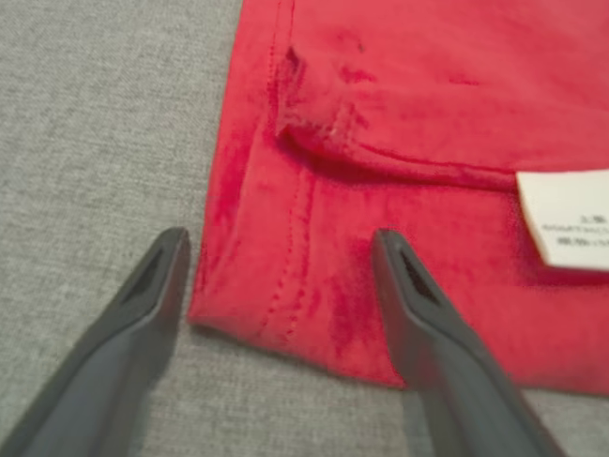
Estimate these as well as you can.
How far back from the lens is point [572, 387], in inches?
Around 3.8 in.
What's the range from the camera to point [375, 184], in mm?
Around 113 mm.
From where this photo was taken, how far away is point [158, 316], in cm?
Around 7.8 cm.
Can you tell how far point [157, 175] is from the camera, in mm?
Around 107 mm.
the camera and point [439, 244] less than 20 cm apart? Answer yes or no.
Yes.
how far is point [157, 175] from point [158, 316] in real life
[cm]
Around 4.2 cm.
